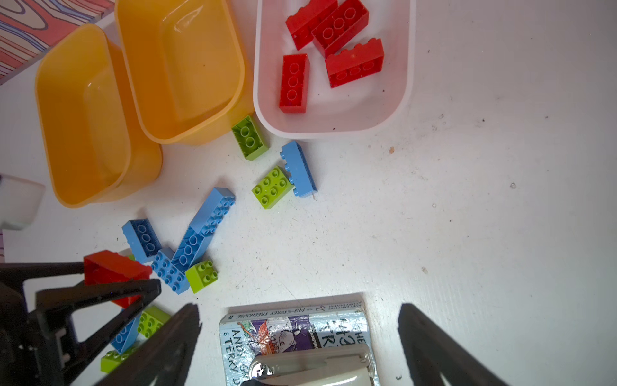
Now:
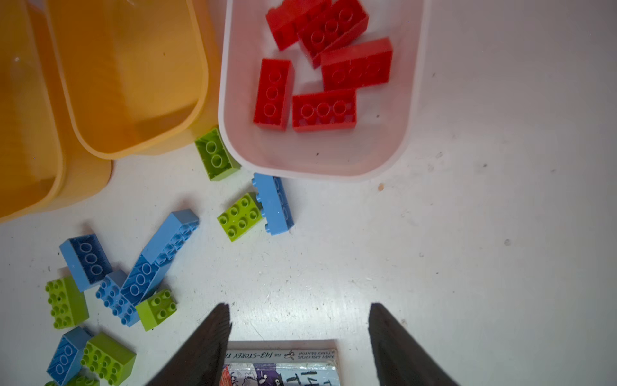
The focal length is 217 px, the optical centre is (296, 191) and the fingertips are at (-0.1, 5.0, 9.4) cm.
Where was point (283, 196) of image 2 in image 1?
[307, 167]
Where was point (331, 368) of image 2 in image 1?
[359, 314]
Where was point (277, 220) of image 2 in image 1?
[304, 183]
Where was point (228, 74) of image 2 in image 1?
[259, 65]
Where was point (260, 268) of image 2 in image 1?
[289, 233]
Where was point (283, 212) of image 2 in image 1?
[309, 178]
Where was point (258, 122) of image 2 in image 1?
[282, 106]
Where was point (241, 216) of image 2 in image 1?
[272, 186]
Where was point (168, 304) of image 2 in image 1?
[211, 271]
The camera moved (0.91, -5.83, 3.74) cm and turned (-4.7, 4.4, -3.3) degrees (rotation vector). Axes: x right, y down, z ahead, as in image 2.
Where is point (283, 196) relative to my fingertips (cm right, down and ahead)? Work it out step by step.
Same point in image 1: (307, 167)
Lens distortion: small
Without the rotation = (307, 167) rotated by (4.7, -4.4, 3.3) degrees = (292, 149)
Parallax in y = 149 - 196 = -47 px
Pixels from centre = 149 - 191 = -42 px
Depth = (focal length × move down - pixels from centre × move ahead) / parallax = (217 × (-5.83) - (-42) × 3.74) / (-47) = (-1265.11 - (-157.08)) / (-47) = -1108.03 / (-47) = 23.6 cm
Right of the camera = (x - centre x) × depth / focal length = (283 - 296) × 23.6 / 217 = -1.4 cm
Down from the camera = (y - centre y) × depth / focal length = (196 - 191) × 23.6 / 217 = 0.5 cm
Offset = (right, down, depth) - fingertips = (-1.4, 0.5, 23.6) - (-0.1, 5.0, 9.4) = (-1.3, -4.5, 14.2) cm
Between the fingers? no
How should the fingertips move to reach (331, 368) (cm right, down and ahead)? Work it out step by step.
Same point in image 1: (359, 314)
Lens distortion: small
Without the rotation = (359, 314) rotated by (4.7, -4.4, 3.3) degrees = (333, 292)
Parallax in y = 292 - 368 = -76 px
Pixels from centre = 292 - 191 = 101 px
Depth = (focal length × move down - pixels from centre × move ahead) / parallax = (217 × (-5.83) - 101 × 3.74) / (-76) = (-1265.11 - 377.74) / (-76) = -1642.85 / (-76) = 21.6 cm
Right of the camera ≈ 3.5 cm
Down from the camera ≈ 16.5 cm
Offset = (right, down, depth) - fingertips = (3.5, 16.5, 21.6) - (-0.1, 5.0, 9.4) = (3.6, 11.5, 12.2) cm
Between the fingers? no
